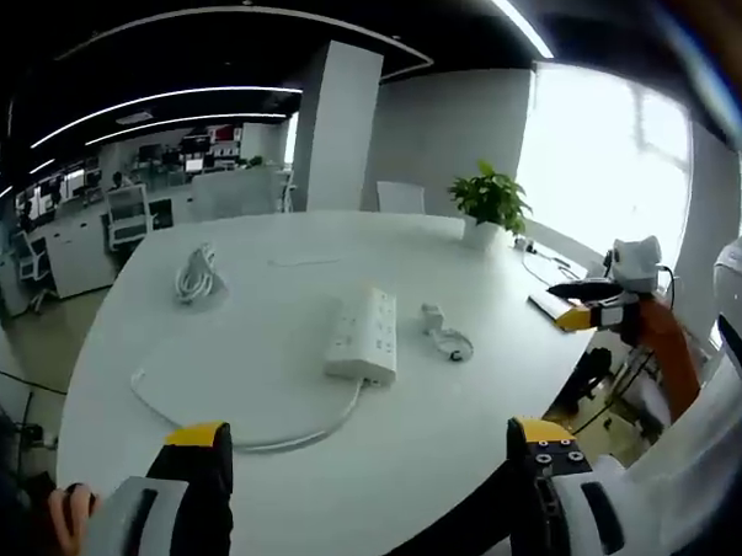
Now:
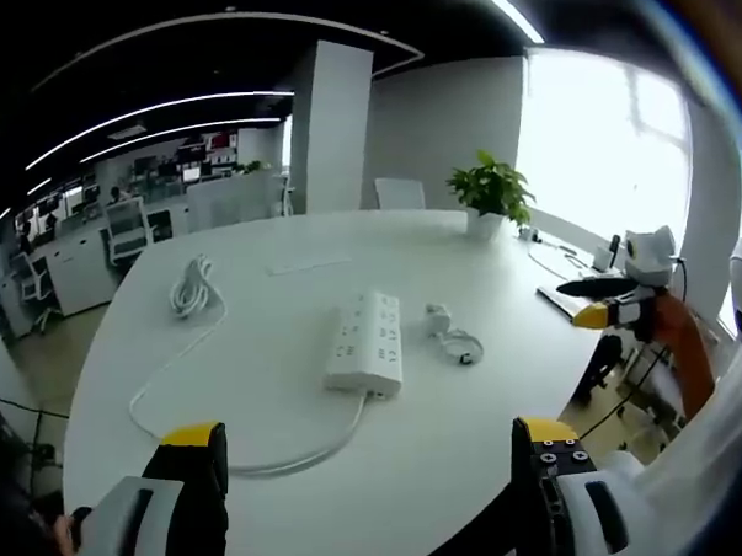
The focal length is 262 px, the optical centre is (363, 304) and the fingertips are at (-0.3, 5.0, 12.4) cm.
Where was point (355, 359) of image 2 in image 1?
[353, 348]
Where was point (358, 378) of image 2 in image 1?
[356, 365]
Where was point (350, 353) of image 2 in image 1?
[349, 343]
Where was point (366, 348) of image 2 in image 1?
[364, 339]
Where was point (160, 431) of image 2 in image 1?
[161, 409]
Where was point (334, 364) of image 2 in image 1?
[332, 352]
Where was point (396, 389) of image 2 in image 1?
[391, 378]
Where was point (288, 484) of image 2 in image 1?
[285, 461]
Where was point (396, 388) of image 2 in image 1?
[391, 377]
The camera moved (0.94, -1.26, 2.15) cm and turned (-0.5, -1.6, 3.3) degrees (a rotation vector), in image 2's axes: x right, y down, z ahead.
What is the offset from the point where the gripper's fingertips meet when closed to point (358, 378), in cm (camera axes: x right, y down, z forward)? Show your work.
Match in image 1: (356, 365)
Lens distortion: small
With the camera's turn undone = (356, 365) rotated by (0.5, 1.6, -3.3) degrees = (367, 363)
Parallax in y = 363 - 378 = -15 px
Pixels from centre = 363 - 304 = 59 px
Depth = (focal length × move down - pixels from centre × move ahead) / parallax = (262 × (-1.26) - 59 × 2.15) / (-15) = (-330.12 - 126.85) / (-15) = -456.97 / (-15) = 30.5 cm
Right of the camera ≈ -0.6 cm
Down from the camera ≈ 8.9 cm
From the fingertips = (right, down, depth) - fingertips = (-0.6, 8.9, 30.5) - (-0.3, 5.0, 12.4) = (-0.3, 3.9, 18.1) cm
Would the fingertips close on that exact spot? no
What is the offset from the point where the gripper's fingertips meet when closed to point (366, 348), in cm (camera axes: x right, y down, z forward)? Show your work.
Match in image 1: (364, 339)
Lens distortion: small
With the camera's turn undone = (364, 339) rotated by (0.5, 1.6, -3.3) degrees = (373, 336)
Parallax in y = 336 - 348 = -12 px
Pixels from centre = 336 - 304 = 32 px
Depth = (focal length × move down - pixels from centre × move ahead) / parallax = (262 × (-1.26) - 32 × 2.15) / (-12) = (-330.12 - 68.8) / (-12) = -398.92 / (-12) = 33.2 cm
Right of the camera = (x - centre x) × depth / focal length = (366 - 363) × 33.2 / 262 = 0.4 cm
Down from the camera = (y - centre y) × depth / focal length = (348 - 304) × 33.2 / 262 = 5.6 cm
From the fingertips = (right, down, depth) - fingertips = (0.4, 5.6, 33.2) - (-0.3, 5.0, 12.4) = (0.7, 0.6, 20.8) cm
Would the fingertips close on that exact spot? no
